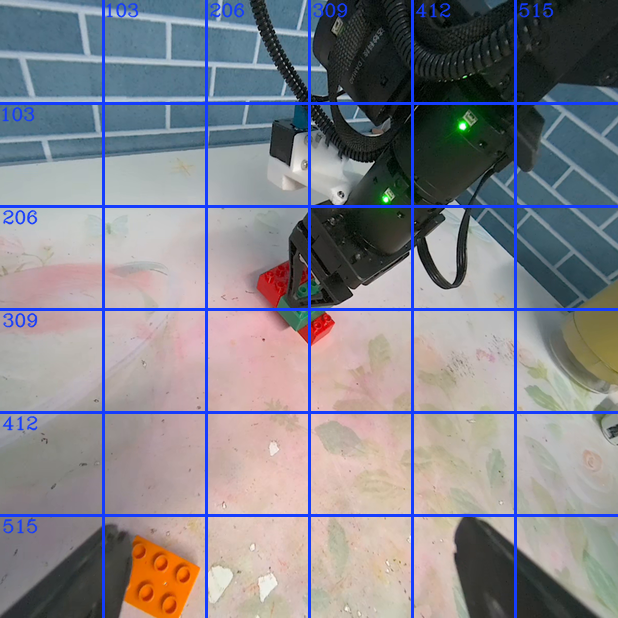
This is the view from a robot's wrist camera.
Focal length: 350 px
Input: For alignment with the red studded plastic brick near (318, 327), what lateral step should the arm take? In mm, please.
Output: 27 millimetres to the right
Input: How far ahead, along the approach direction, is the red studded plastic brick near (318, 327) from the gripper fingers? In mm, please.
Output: About 254 millimetres
